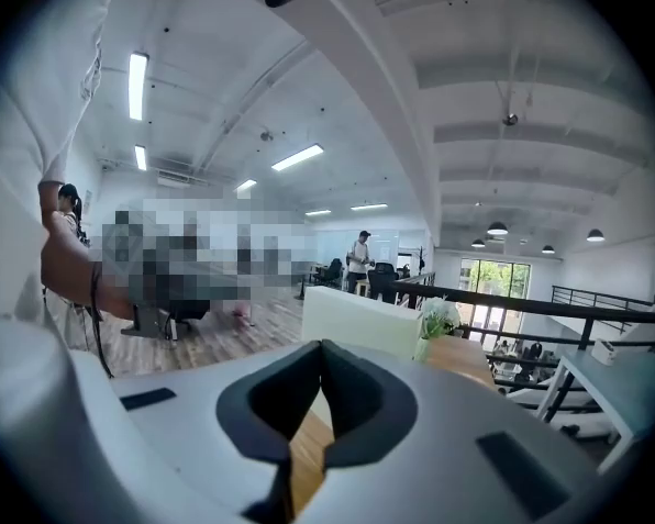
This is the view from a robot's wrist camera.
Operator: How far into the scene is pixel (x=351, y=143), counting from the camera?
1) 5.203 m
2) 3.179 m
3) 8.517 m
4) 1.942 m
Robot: 2
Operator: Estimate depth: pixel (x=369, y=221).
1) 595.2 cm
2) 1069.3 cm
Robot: 1
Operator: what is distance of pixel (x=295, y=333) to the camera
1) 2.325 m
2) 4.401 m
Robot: 1
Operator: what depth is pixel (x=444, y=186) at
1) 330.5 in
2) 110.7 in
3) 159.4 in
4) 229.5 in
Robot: 3
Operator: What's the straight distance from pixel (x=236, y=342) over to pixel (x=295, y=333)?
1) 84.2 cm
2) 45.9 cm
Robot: 1
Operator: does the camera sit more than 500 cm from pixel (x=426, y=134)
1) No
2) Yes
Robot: 1
